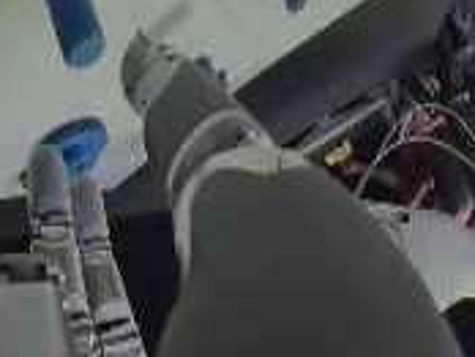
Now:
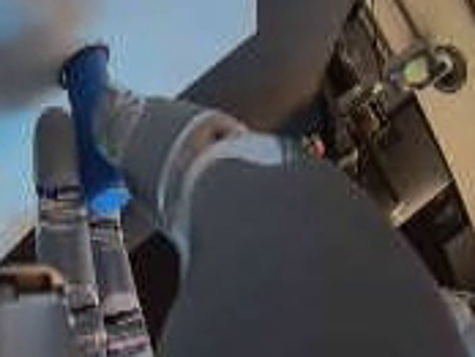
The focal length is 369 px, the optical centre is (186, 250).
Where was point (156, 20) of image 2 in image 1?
out of view
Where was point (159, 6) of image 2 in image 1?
out of view
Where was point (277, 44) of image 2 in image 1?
out of view
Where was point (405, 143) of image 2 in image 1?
out of view
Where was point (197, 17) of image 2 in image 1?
out of view
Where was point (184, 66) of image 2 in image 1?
out of view
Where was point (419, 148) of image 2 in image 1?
out of view
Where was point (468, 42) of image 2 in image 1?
out of view
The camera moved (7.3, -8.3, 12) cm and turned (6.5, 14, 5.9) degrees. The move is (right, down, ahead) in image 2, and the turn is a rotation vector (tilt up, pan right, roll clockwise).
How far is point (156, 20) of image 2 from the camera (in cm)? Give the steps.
Same point in image 1: out of view, so can't triangulate
Depth by eye ~ 14.6 cm
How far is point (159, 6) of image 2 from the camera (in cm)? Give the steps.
Same point in image 1: out of view, so can't triangulate
Depth by eye ~ 13.9 cm
